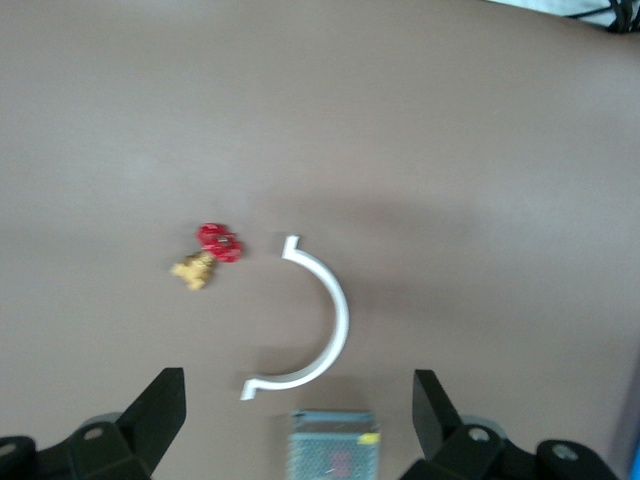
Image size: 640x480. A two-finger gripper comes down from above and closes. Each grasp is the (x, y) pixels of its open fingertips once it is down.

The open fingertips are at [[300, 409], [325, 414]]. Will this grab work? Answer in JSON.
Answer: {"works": false, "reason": "misses"}

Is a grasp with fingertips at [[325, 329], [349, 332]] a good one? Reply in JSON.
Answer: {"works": true}

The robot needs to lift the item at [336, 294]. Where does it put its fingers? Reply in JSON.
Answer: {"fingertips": [[324, 329], [350, 335]]}

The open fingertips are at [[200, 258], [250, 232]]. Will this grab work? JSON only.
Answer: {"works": true}

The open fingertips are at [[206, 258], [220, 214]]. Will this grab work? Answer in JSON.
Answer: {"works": true}

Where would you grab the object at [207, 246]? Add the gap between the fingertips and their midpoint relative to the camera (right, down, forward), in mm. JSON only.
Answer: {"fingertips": [[210, 257], [233, 227]], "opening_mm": 42, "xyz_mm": [-111, -2, 424]}

